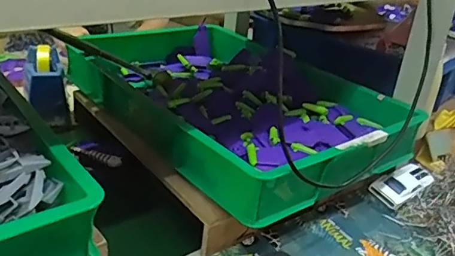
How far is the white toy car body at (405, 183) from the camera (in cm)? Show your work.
Edges: (379, 199), (423, 167)
True size ≈ 8.8 cm
Apparent size = √((423 - 379)² + (199 - 167)²) = 54 px
Focal length ≈ 470 px
Depth = focal length × true size / apparent size = 470 × 8.8 / 54 = 76.6 cm
